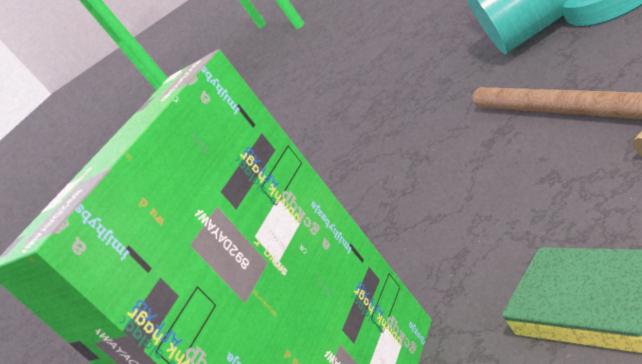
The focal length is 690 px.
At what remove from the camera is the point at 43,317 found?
0.399 m

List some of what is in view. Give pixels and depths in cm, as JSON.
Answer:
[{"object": "box", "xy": [219, 270], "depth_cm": 43.7}, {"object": "hammer", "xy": [625, 105], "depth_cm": 63.7}, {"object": "sponge", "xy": [597, 297], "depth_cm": 47.5}]

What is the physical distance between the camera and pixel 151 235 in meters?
0.406

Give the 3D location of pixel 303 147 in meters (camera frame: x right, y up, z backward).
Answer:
(-0.029, 0.057, -1.139)

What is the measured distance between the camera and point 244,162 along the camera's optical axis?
1.571 ft

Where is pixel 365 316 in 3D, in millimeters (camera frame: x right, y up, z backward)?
(35, -105, -535)

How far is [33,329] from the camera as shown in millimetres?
1259

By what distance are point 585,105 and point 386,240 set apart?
25.0cm

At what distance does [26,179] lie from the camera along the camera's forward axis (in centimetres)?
275.4

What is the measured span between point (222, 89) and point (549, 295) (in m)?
0.282

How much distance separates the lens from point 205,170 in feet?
1.478

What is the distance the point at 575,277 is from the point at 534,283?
33 mm

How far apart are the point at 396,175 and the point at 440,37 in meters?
0.385

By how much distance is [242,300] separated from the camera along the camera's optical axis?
0.445 m

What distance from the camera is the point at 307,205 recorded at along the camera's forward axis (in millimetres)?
517
